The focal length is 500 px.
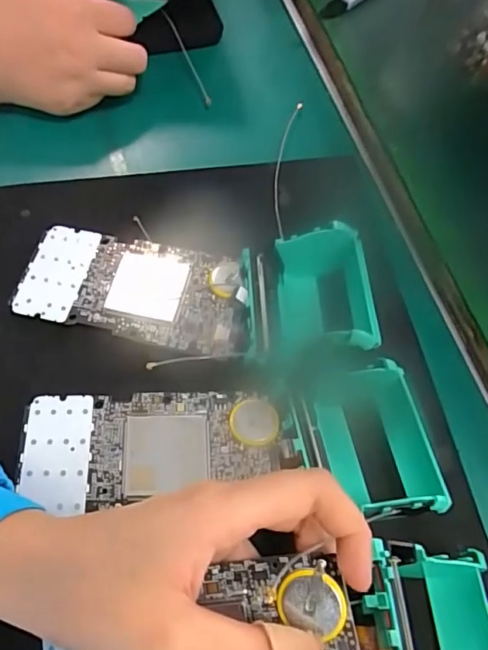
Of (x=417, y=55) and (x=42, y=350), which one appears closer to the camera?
(x=42, y=350)

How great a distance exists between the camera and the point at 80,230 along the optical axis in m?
0.296

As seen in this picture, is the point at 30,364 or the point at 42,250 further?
the point at 42,250

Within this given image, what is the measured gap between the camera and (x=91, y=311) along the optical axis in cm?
26.6

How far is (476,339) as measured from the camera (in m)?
0.304

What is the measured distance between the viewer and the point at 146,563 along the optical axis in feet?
0.515

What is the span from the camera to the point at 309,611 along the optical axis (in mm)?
181

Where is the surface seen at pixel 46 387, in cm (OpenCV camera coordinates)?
(-10.4, 3.3, 24.6)

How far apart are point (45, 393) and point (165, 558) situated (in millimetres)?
125

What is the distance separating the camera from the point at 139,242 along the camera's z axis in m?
0.295

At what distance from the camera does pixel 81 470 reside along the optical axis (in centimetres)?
22.9

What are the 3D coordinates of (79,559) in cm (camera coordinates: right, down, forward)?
(-5.6, 8.0, 15.7)

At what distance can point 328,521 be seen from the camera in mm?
175

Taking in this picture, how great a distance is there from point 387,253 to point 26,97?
267mm

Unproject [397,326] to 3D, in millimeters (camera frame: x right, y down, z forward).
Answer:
(96, 3, 348)

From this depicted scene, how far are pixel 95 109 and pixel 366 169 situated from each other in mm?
195

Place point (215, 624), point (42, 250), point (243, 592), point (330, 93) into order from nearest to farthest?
1. point (215, 624)
2. point (243, 592)
3. point (42, 250)
4. point (330, 93)

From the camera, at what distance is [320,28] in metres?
0.413

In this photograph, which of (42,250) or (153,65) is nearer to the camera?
(42,250)

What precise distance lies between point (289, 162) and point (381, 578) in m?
0.261

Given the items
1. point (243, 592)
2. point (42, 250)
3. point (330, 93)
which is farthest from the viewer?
point (330, 93)

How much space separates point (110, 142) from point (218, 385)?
219 millimetres

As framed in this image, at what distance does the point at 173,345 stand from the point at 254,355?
4.2 cm
